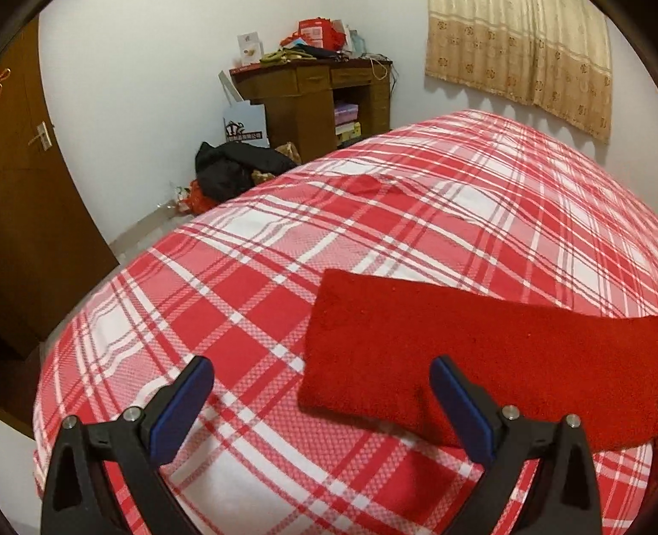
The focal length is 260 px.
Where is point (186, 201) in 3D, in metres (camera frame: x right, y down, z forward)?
(-0.843, -0.405, 1.361)

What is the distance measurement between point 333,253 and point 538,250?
203mm

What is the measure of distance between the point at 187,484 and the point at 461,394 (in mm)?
128

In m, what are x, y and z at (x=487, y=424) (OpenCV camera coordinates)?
(0.049, 0.047, 0.058)

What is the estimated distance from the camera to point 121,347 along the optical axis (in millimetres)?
131

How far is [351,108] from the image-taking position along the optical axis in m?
1.59

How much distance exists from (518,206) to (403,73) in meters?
2.09

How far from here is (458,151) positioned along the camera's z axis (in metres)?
0.35

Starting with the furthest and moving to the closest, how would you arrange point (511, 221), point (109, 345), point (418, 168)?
point (418, 168) > point (511, 221) > point (109, 345)

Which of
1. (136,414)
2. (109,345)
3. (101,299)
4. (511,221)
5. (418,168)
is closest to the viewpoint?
(136,414)

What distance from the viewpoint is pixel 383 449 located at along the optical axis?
0.10 m

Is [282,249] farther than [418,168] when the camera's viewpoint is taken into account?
No

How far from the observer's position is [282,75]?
1.10 metres

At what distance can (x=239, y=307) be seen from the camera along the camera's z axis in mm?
156

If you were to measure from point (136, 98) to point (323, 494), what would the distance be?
171.7 cm

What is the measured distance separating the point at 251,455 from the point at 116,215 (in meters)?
1.61

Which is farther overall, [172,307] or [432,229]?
[432,229]

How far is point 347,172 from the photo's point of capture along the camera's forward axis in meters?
0.29

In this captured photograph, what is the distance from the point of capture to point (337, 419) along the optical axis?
109 millimetres

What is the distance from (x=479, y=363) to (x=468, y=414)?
65 mm

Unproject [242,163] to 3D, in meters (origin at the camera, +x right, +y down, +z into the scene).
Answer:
(-0.462, -0.572, 1.288)

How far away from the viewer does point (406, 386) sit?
11.2 centimetres
